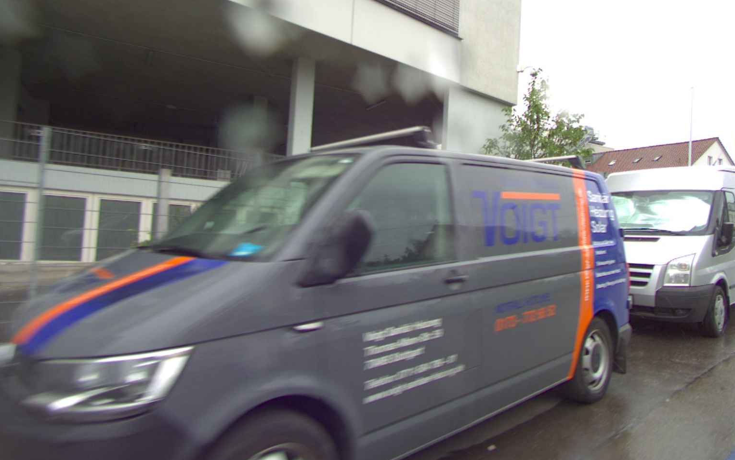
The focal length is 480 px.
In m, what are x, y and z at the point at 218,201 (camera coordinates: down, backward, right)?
(-0.20, -3.49, -1.09)

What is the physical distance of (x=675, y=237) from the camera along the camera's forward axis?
6054 millimetres

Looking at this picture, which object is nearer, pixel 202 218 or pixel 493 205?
pixel 493 205

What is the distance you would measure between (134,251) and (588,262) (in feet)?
10.7

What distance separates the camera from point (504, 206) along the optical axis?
3169mm

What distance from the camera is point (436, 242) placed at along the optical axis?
2.91 metres

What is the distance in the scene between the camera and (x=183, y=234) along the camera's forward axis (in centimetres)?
322

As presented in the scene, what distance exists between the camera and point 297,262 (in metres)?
3.81

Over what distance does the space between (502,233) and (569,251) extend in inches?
33.3

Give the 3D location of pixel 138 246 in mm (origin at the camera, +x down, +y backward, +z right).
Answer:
(91, -2906, -1385)

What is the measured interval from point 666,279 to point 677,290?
0.82m

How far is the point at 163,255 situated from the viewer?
2439 mm

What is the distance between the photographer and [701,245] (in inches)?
233

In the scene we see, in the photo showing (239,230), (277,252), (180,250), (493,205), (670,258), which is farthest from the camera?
(670,258)

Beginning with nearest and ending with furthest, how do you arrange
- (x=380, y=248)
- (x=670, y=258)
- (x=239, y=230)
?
(x=239, y=230) → (x=380, y=248) → (x=670, y=258)

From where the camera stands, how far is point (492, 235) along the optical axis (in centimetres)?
304

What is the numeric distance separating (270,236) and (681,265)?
18.5 feet

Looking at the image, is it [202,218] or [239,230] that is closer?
[239,230]

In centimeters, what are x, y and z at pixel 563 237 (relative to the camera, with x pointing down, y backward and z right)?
(6, -359, 147)

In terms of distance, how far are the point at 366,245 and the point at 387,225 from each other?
0.24 metres

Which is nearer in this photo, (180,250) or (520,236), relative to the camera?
(180,250)

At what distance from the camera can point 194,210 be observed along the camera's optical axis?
341 cm

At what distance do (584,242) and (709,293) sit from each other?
10.3 ft
